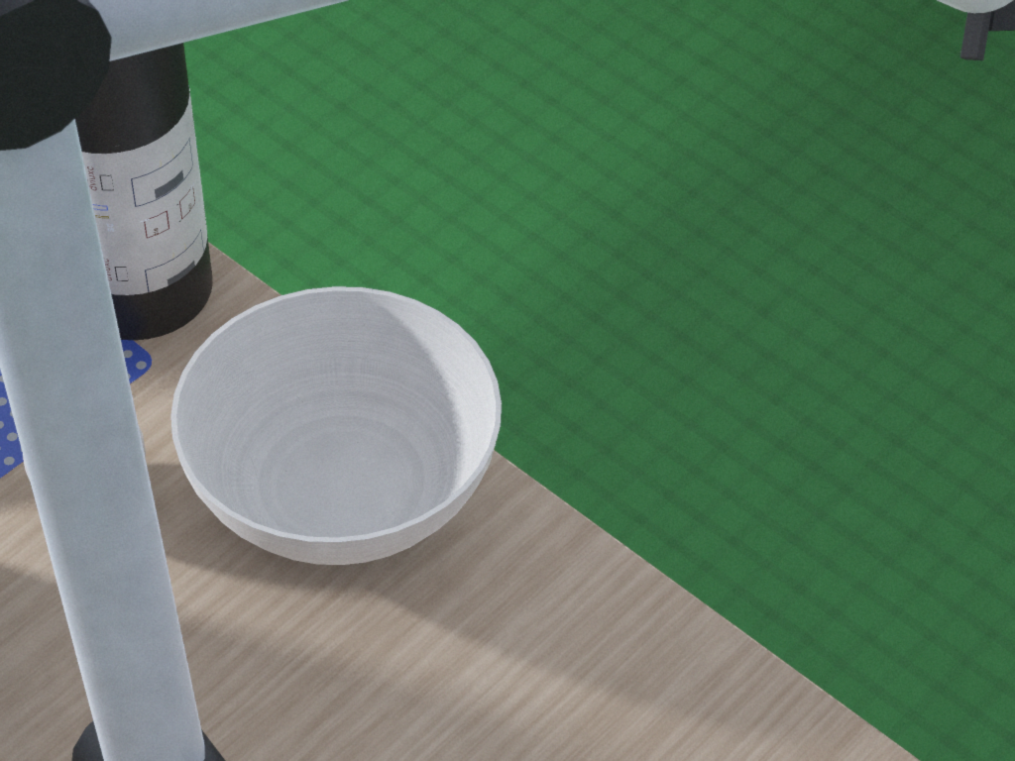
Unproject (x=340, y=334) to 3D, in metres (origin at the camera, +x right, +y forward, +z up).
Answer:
(-0.095, 1.531, 0.026)

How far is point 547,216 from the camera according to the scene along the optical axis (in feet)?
9.16

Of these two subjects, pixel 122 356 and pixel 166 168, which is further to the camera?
pixel 166 168

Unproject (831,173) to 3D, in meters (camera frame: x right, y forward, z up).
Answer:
(0.340, 2.831, 0.217)

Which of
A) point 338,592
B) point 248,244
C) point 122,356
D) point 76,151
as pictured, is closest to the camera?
point 76,151

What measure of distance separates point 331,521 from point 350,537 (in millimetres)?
89

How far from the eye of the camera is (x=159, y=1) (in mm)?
880

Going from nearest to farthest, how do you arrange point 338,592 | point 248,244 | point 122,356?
point 122,356 → point 338,592 → point 248,244

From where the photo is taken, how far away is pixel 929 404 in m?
2.63

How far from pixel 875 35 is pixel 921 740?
0.91m

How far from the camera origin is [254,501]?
1.49 m

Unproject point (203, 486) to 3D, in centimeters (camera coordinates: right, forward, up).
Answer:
(-16.5, 146.2, -5.7)

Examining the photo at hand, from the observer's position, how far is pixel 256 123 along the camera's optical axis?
9.444 feet

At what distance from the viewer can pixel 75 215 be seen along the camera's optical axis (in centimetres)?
92.2

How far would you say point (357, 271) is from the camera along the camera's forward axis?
2.74m

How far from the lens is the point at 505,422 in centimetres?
261.4

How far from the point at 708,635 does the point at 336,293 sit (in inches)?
11.20

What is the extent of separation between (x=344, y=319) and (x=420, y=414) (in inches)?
2.72

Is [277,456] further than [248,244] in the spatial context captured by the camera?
No

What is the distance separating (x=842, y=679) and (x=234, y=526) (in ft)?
3.65

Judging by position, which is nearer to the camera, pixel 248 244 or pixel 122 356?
pixel 122 356

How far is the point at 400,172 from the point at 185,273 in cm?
128.3

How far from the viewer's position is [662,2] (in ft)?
9.85
